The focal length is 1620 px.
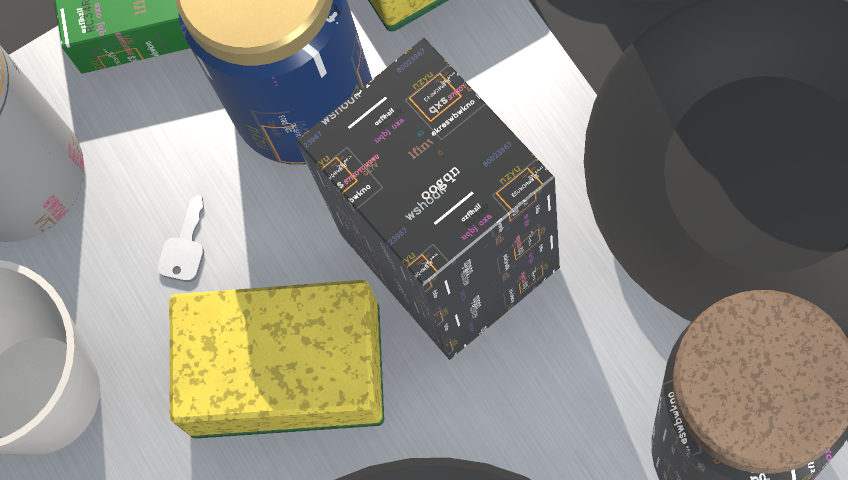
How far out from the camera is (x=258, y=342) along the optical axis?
0.683m

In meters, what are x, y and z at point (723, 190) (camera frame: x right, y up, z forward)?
(0.133, 0.022, 0.719)

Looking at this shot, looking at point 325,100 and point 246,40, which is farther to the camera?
point 325,100

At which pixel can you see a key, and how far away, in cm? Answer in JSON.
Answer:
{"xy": [184, 248], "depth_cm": 73.6}

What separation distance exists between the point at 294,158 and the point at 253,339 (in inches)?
3.70

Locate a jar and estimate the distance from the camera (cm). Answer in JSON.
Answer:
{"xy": [753, 392], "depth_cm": 55.2}

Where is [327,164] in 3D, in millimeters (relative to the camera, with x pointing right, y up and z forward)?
(-37, 29, 614)

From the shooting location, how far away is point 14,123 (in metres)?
0.664

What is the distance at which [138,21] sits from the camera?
29.16 inches

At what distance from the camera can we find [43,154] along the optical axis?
2.295ft

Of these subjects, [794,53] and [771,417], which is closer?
[771,417]

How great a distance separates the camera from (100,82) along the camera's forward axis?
76.9 centimetres

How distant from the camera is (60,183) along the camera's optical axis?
2.380ft

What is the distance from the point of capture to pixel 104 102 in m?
0.766

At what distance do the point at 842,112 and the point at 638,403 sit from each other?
0.161m

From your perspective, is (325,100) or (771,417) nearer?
(771,417)

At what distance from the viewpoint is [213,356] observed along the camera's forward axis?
2.240 ft

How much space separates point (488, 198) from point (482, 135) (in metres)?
0.025

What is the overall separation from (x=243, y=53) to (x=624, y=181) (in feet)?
0.611
